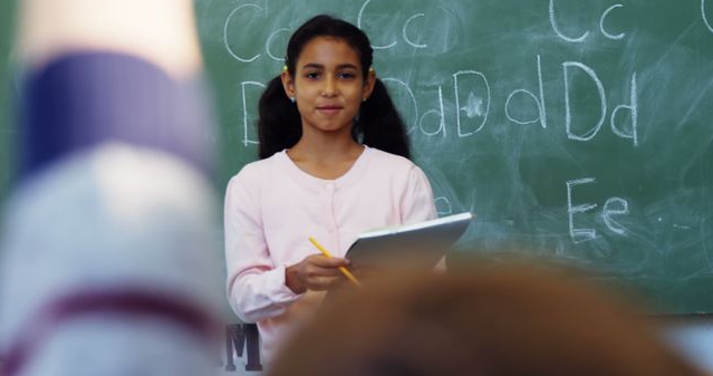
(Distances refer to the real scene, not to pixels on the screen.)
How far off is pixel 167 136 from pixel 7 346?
0.18 ft

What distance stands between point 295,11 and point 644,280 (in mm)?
1247

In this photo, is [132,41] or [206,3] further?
[206,3]

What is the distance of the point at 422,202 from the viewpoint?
2.45 meters

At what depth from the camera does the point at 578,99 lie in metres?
2.90

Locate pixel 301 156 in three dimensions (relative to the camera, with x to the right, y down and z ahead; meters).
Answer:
(-0.14, -0.08, 2.54)

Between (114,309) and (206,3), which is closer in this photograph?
(114,309)

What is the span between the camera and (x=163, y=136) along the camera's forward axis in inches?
8.6

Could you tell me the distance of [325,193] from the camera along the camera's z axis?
2418 millimetres

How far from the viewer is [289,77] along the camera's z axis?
2640 millimetres

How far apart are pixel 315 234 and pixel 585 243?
0.89 metres

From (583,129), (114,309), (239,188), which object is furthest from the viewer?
(583,129)

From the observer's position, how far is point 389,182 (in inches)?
95.7

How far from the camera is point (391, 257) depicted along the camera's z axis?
2.05m

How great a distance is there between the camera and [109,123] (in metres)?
0.21

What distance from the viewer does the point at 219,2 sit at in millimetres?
3025

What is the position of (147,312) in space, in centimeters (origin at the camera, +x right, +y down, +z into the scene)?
(-4, 3, 21)

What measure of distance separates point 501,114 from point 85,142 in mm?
2766

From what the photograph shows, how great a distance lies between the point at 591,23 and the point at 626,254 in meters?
0.65

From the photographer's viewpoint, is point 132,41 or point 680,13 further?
point 680,13

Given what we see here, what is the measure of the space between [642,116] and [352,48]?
872 millimetres

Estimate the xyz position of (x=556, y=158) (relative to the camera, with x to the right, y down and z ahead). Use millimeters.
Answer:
(562, -82, 2905)

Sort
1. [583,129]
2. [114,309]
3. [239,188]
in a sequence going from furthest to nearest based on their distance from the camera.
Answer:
[583,129] → [239,188] → [114,309]
